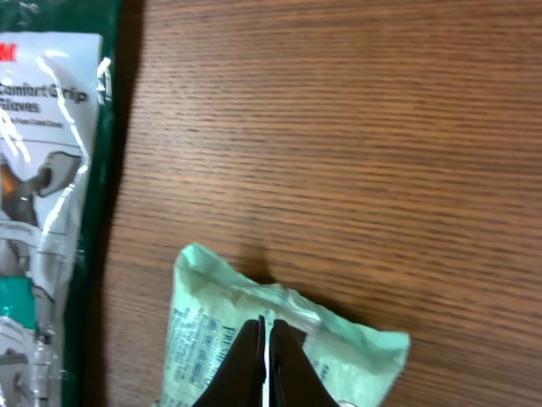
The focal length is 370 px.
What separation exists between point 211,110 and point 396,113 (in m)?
0.072

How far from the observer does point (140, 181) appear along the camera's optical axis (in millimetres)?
160

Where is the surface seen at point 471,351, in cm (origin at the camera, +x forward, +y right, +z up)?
(12.3, 6.7, -5.0)

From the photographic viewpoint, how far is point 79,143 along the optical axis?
0.153 meters

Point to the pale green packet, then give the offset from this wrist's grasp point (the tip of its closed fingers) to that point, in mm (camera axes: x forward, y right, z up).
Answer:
[343, 362], offset (13, 23, -12)

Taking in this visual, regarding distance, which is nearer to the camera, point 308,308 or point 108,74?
point 308,308

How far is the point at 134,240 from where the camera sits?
161mm

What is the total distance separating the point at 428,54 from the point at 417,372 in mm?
110

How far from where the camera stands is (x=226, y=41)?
14.7 cm

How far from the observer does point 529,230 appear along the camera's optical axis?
11.8 centimetres

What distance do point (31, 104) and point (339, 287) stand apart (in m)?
0.152

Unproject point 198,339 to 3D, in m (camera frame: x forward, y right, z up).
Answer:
(0.115, -0.023, -0.043)

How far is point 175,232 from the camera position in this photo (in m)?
0.155

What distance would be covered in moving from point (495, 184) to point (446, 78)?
39 millimetres

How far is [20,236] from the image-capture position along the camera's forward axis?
164 millimetres

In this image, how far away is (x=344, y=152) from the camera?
13.4cm

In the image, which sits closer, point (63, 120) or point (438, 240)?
point (438, 240)

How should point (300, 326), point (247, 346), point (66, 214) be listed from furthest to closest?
point (66, 214)
point (300, 326)
point (247, 346)
